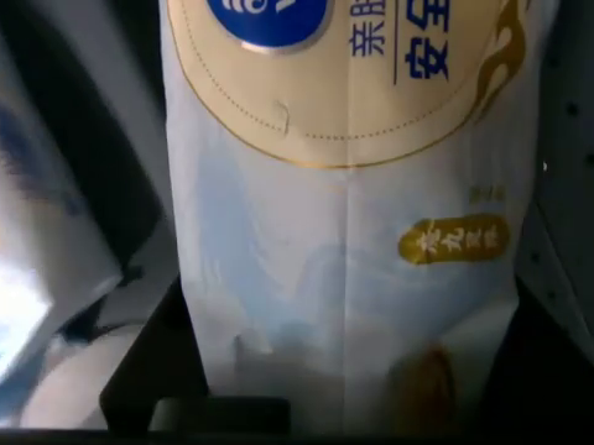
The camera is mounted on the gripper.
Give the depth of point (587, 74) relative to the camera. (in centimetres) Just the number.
16.6
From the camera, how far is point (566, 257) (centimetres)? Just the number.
20.3
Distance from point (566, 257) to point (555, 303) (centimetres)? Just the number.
3.1
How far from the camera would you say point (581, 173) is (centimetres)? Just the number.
18.2
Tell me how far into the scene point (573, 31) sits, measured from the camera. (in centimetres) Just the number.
16.4
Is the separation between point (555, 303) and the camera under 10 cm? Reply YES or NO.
NO
